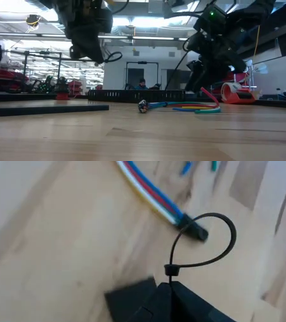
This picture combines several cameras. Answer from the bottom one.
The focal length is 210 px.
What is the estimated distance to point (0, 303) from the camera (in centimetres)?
15.6

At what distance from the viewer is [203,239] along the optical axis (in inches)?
9.29

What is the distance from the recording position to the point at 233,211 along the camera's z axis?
0.876 ft

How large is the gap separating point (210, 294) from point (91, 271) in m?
0.136

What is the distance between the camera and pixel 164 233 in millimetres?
225

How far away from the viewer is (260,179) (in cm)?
29.3

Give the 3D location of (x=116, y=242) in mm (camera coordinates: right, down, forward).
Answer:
(-26, 2, 203)

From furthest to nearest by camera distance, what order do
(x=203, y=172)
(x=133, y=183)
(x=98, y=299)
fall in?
(x=203, y=172) > (x=133, y=183) > (x=98, y=299)

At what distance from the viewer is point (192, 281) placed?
225mm

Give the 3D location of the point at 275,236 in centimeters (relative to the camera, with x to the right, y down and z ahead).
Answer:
(18.7, -0.7, 28.7)

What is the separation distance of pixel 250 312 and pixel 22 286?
0.820 feet

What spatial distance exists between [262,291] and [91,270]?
21.8 centimetres

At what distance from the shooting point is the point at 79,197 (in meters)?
0.199

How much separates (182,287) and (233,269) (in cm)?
18.2

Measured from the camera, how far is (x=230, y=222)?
0.859ft

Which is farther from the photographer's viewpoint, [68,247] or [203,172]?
[203,172]

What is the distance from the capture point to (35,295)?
166mm

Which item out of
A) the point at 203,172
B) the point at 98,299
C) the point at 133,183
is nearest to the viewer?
the point at 98,299

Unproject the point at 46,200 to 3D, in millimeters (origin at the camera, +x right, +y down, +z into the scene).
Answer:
(-87, -37, 187)

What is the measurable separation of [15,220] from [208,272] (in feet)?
0.662

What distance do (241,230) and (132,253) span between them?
0.153 metres

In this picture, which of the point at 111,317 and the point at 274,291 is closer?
the point at 111,317

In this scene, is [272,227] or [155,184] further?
[272,227]
